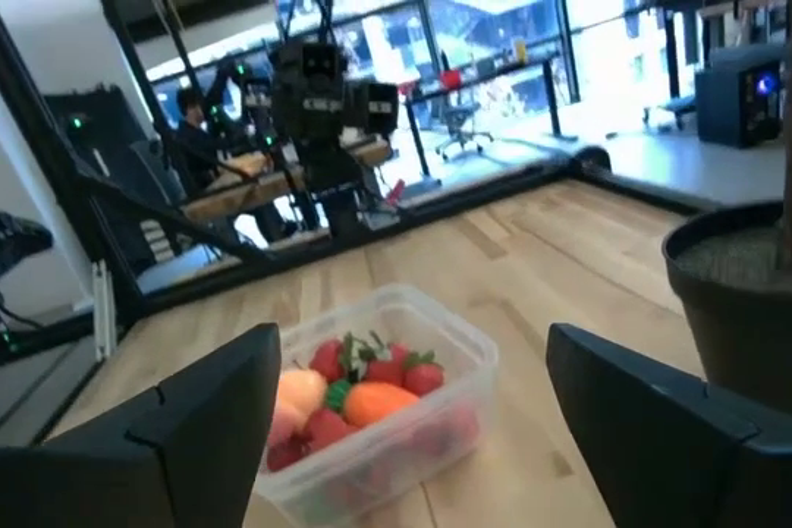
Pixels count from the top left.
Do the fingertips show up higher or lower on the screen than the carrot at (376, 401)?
In the picture, the fingertips appear higher than the carrot at (376, 401).
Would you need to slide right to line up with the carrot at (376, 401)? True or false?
false
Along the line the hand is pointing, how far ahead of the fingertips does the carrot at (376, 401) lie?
That'd be 177 millimetres.
